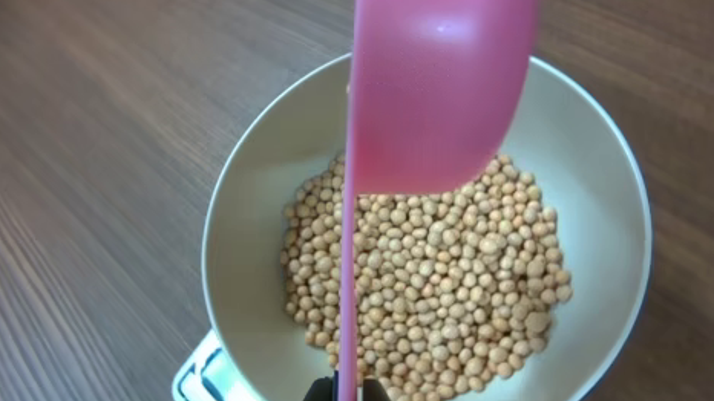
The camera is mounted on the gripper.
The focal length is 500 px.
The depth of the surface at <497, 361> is 21 centimetres.
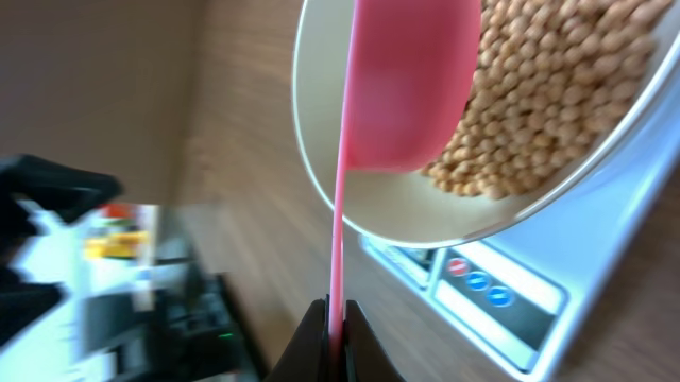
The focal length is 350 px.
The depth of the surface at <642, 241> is 15 centimetres.
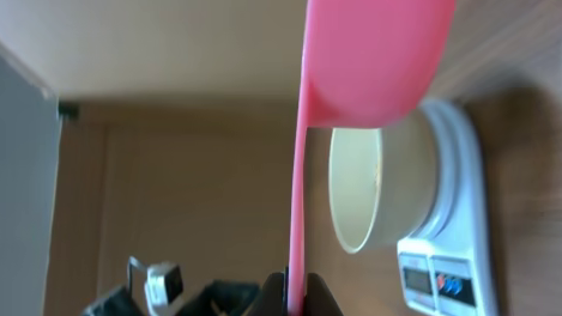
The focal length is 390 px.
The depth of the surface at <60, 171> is 115 centimetres.
